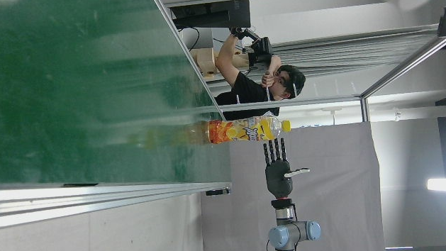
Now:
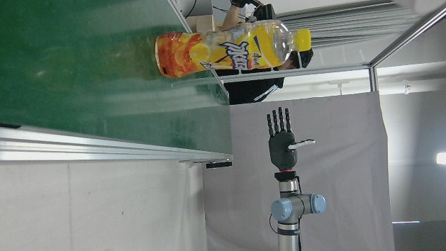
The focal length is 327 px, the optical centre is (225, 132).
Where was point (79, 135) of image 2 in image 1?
[130, 186]
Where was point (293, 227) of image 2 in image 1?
out of view
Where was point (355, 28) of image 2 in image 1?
[347, 58]
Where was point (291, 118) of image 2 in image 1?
[287, 147]
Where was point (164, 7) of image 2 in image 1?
[182, 59]
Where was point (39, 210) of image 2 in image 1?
[64, 241]
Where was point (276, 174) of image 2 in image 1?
[272, 202]
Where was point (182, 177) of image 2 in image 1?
[183, 204]
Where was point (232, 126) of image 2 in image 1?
[231, 154]
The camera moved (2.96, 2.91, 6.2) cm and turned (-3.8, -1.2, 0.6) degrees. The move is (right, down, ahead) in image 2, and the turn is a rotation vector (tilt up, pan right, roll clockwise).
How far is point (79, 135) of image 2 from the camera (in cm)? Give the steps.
Same point in image 1: (130, 186)
Lens distortion: small
Corrected for the turn = (130, 186) rotated by (3.8, 1.2, -0.6) degrees = (139, 165)
Shift in x = 139 - 79 = 60 px
Pixels from centre = 139 - 225 = -86 px
Depth = (focal length · move right - pixels from centre · move ahead) / shift = (327 · 2.96 - (-86) · 6.2) / 60 = (967.92 - (-533.2)) / 60 = 1501.12 / 60 = 25.0 cm
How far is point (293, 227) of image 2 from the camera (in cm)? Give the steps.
Same point in image 1: out of view, so can't triangulate
Depth ≈ 117.9 cm
